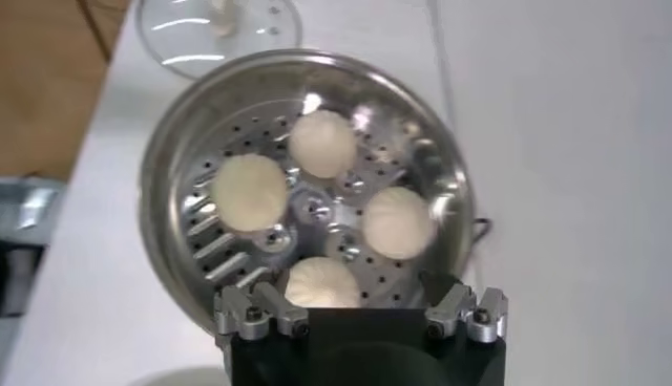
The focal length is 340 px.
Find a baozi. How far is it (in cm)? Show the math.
Pixel: (322, 143)
Edge pixels: (288, 144), (356, 144)
Size in the image = 356 - 288 = 68 px
True size ≈ 7.5 cm
Depth = focal length * true size / size in the image = 340 * 7.5 / 68 = 37.5 cm
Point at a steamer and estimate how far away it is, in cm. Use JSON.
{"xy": [169, 158], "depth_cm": 31.6}
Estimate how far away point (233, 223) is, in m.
0.329
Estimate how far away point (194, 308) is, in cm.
24.6
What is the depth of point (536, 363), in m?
0.493
